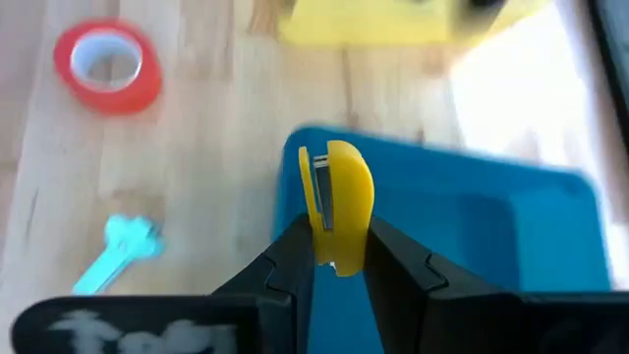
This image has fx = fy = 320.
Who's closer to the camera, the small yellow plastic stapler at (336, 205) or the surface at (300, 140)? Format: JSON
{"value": "small yellow plastic stapler at (336, 205)"}
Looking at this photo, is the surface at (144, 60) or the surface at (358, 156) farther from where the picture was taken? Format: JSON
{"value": "surface at (144, 60)"}
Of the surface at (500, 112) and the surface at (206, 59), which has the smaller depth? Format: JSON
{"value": "surface at (206, 59)"}
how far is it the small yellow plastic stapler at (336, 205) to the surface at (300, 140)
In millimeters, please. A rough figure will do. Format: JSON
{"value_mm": 111}
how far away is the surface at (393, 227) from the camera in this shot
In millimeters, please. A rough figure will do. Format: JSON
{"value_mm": 96}
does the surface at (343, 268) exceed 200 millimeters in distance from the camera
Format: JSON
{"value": false}
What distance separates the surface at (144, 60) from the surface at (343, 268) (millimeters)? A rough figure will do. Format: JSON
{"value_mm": 209}
